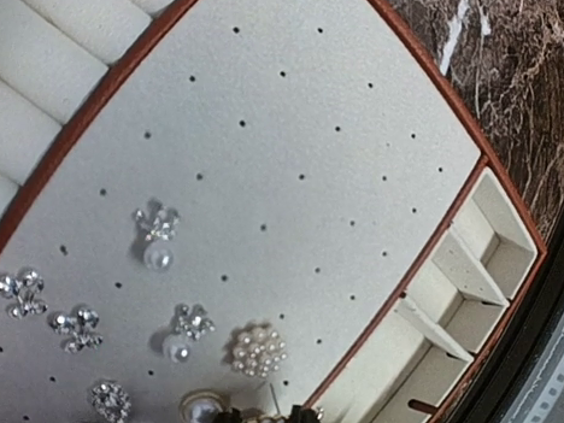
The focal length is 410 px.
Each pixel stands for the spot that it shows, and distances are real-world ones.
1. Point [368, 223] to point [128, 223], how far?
Best guess: 2.3 in.
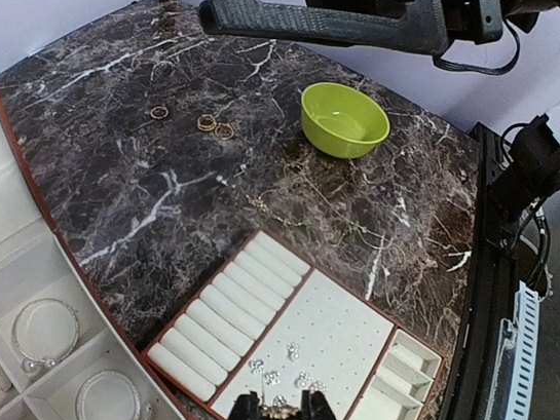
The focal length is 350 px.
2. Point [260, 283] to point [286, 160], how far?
Best guess: 6.7 in.
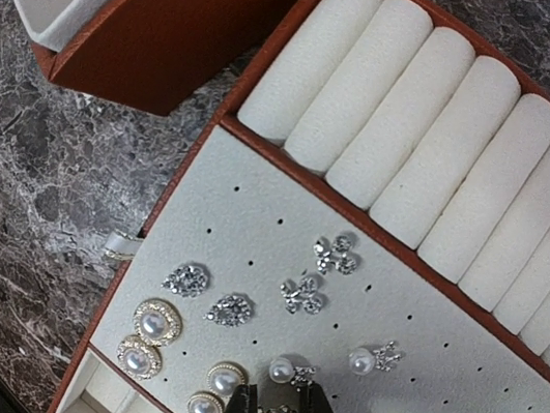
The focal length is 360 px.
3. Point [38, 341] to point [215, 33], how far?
Best guess: 6.5 in.
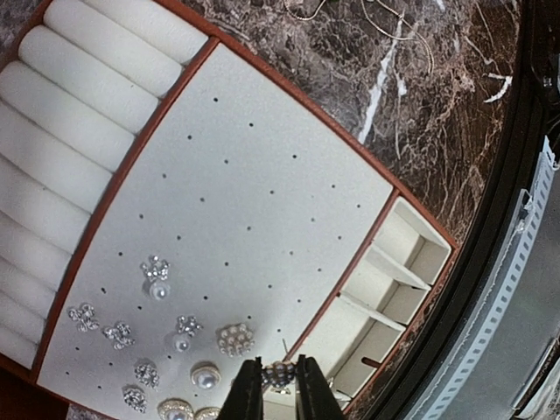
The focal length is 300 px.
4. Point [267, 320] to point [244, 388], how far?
Best guess: 1.6 in.
